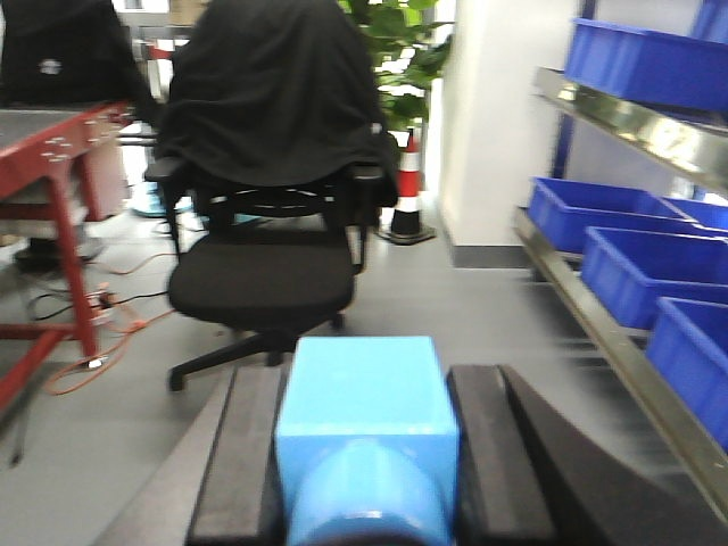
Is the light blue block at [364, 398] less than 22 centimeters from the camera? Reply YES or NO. YES.
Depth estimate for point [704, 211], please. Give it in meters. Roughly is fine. 1.99 meters.
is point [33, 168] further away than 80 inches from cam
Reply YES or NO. NO.
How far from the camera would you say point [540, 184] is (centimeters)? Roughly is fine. 195 centimeters.
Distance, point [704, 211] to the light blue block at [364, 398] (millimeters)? 2247 millimeters.
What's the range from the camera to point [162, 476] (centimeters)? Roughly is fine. 8 centimeters.
